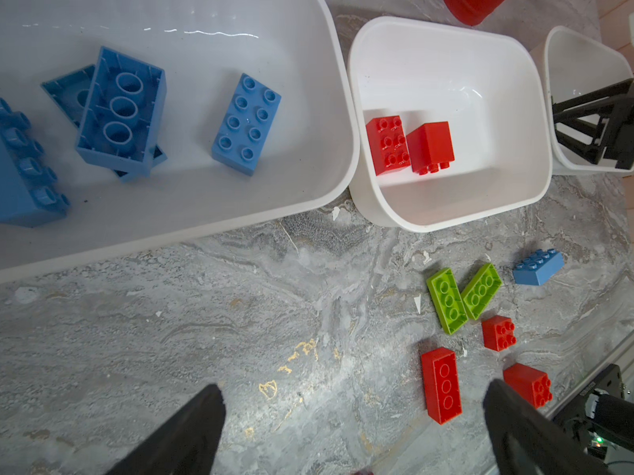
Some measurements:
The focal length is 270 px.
Seen from the camera, which direction should I sweep my arm to get from the blue brick at [246, 124] over to the small square red plastic brick at [528, 381]: left or right?
=> right
If a push sent the blue brick at [246, 124] sliding away from the small square red plastic brick at [528, 381], which direction would it head from the camera's viewpoint, left or right?
=> left
